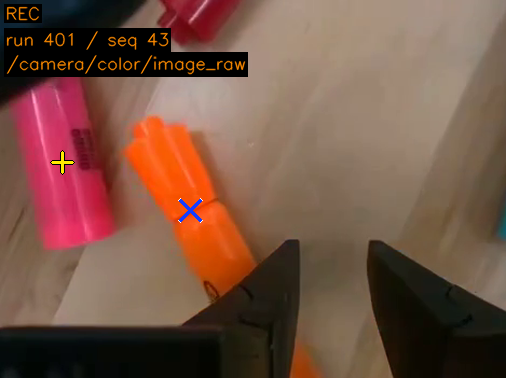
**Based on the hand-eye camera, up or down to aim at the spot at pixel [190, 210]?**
Up, toward the spot at pixel [190, 210].

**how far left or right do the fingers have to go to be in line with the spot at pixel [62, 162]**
7.7 centimeters to the left to line up with the spot at pixel [62, 162].

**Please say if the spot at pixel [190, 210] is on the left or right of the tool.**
Hmm, left.

